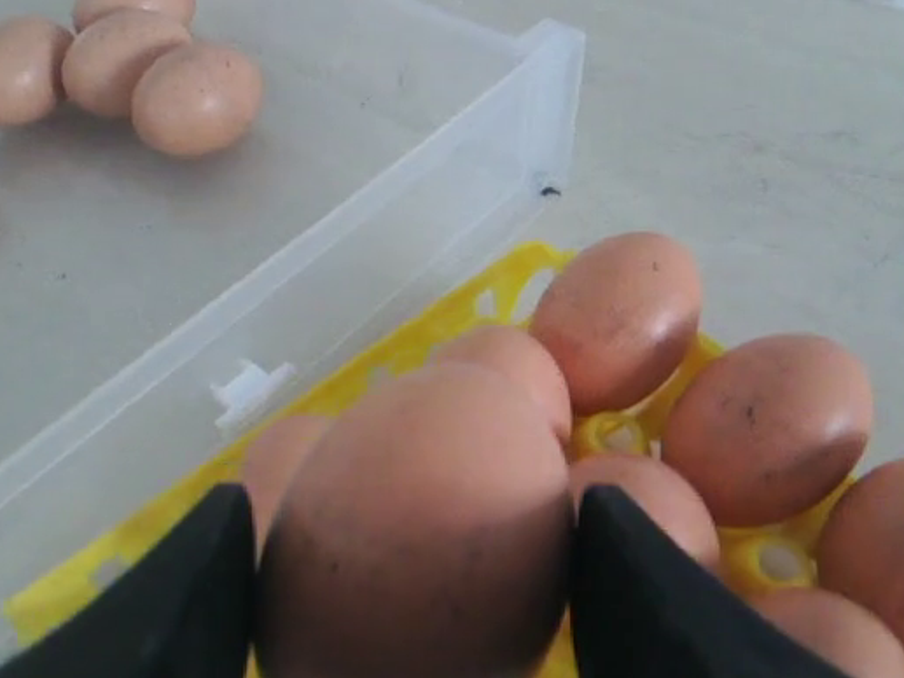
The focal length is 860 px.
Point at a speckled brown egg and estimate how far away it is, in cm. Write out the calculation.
Location: (196, 100)
Edges: (170, 154), (223, 48)
Apparent span = √((223 - 170)² + (154 - 48)²) = 119 px
Physical span ≈ 4.8 cm
Distance = focal length × physical span / apparent span = 860 × 4.8 / 119 = 34.7 cm
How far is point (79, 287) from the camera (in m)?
0.329
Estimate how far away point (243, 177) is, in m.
0.369
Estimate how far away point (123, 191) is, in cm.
36.4
